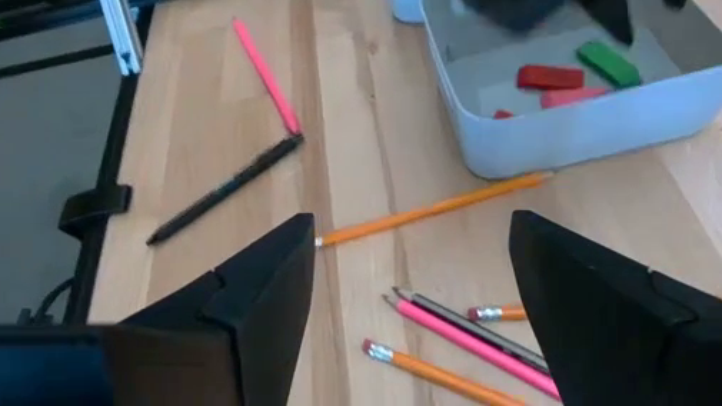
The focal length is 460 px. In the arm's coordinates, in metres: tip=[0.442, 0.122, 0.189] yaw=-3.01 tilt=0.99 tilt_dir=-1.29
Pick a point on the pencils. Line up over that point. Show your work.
Pencils: pixel (458, 338)
Going straight down, the gripper lands at: (456, 374)
Offset right in the image ≈ 0.003 m
Offset up in the image ≈ 0.020 m
Image right, in the arm's axes = (cos(yaw), sin(yaw)) = (cos(-3.01), sin(-3.01)) = (-0.991, -0.131)
Image up, in the arm's axes = (-sin(yaw), cos(yaw)) = (0.131, -0.991)
Move = offset right * image right + offset up * image up = 0.003 * (-0.991, -0.131) + 0.020 * (0.131, -0.991) = (0.000, -0.020) m
Target = tip + move = (0.442, 0.122) + (0.000, -0.020) = (0.442, 0.102) m
Distance to move = sqrt(0.000^2 + (-0.020)^2) = 0.02000 m
Lined up before moving (within 0.02 m)? 0.02000 >= 0.02, so no
